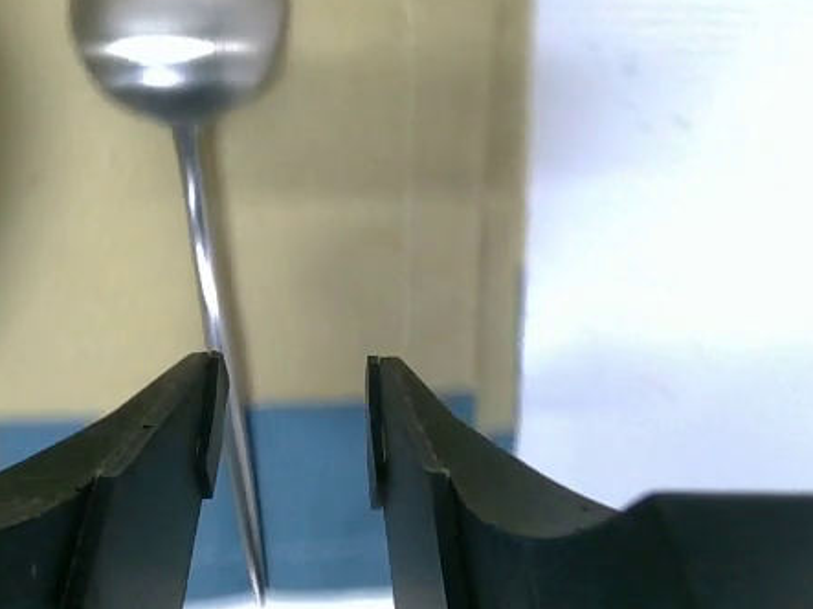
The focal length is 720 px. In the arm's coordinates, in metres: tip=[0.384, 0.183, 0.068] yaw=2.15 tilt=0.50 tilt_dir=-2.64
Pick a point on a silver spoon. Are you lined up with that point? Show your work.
Silver spoon: at (178, 0)
Going straight down, the gripper lands at: (292, 280)
Offset right in the image ≈ -0.024 m
Offset up in the image ≈ 0.072 m
Image right, in the arm's axes = (cos(yaw), sin(yaw)) = (cos(2.15), sin(2.15)) = (-0.547, 0.837)
Image up, in the arm's axes = (-sin(yaw), cos(yaw)) = (-0.837, -0.547)
Move = offset right * image right + offset up * image up = -0.024 * (-0.547, 0.837) + 0.072 * (-0.837, -0.547) = (-0.047, -0.059) m
New position = tip + move = (0.384, 0.183) + (-0.047, -0.059) = (0.337, 0.124) m
Distance to move = sqrt((-0.047)^2 + (-0.059)^2) = 0.075 m
Lined up (within 0.02 m)? 0.075 >= 0.02, so no
